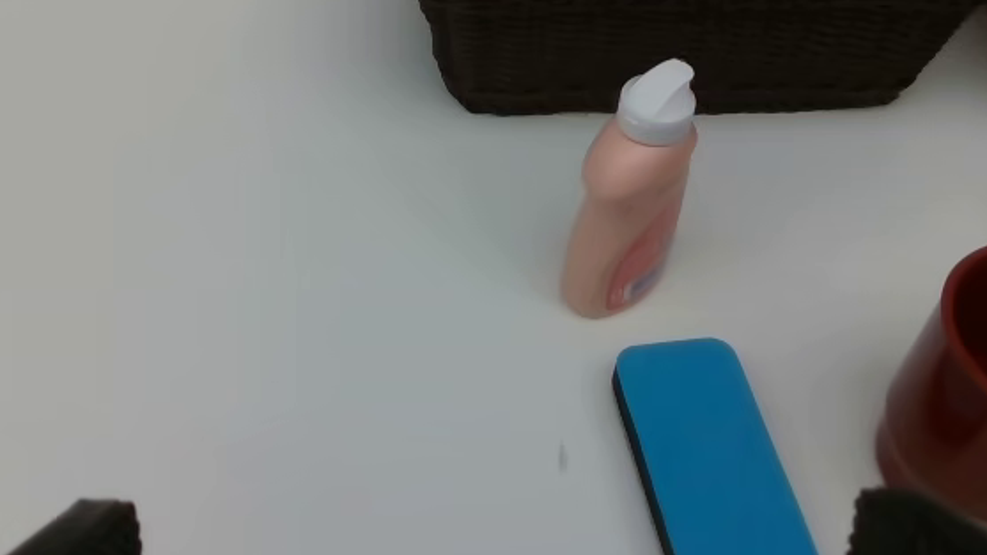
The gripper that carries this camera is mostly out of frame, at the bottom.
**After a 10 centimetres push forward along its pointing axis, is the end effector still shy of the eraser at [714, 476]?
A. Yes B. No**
A

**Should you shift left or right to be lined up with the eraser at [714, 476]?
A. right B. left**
A

